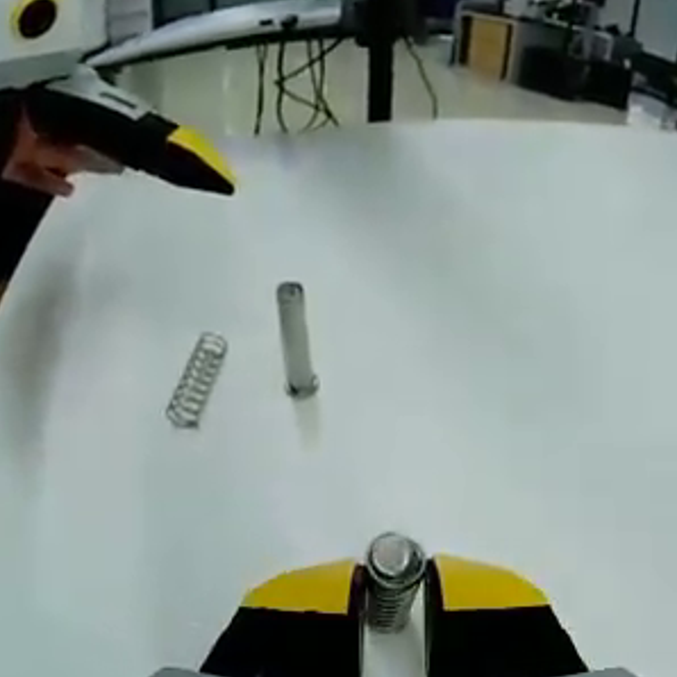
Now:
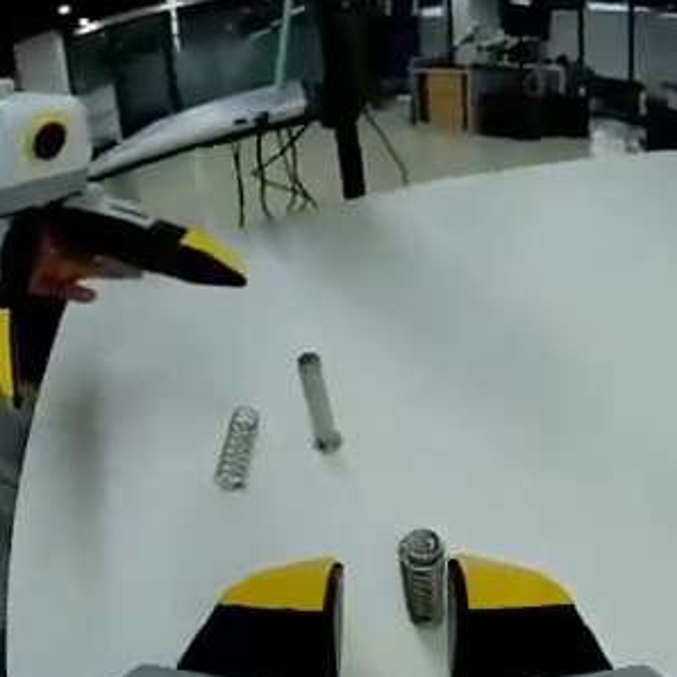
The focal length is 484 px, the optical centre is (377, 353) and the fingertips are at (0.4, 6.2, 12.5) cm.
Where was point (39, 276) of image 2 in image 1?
[15, 162]
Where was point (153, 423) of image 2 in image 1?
[112, 339]
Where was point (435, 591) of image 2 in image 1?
[400, 606]
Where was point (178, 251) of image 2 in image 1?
[164, 148]
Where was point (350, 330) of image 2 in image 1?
[345, 260]
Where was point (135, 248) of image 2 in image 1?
[119, 141]
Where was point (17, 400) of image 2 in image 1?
out of view
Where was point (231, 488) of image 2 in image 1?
[184, 426]
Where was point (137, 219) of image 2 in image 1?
[126, 109]
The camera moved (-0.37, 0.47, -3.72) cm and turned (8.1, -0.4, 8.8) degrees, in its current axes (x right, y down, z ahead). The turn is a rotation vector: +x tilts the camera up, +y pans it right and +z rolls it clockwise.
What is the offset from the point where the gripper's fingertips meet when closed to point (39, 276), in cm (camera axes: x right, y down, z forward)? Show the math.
In image 1: (15, 162)
Lens distortion: too large to triangulate
Estimated depth ~ 24.6 cm
Right of the camera ~ -21.1 cm
Down from the camera ~ -4.8 cm
From the fingertips = (right, down, depth) - fingertips = (-21.1, -4.8, 24.6) - (0.4, 6.2, 12.5) = (-21.5, -11.0, 12.1) cm
Between the fingers? no
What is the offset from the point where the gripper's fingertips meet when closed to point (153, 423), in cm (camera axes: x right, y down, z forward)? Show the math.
In image 1: (112, 339)
Lens distortion: too large to triangulate
Estimated depth ~ 29.6 cm
Right of the camera ~ -14.9 cm
Down from the camera ~ 4.7 cm
From the fingertips = (right, down, depth) - fingertips = (-14.9, 4.7, 29.6) - (0.4, 6.2, 12.5) = (-15.3, -1.5, 17.1) cm
Between the fingers? no
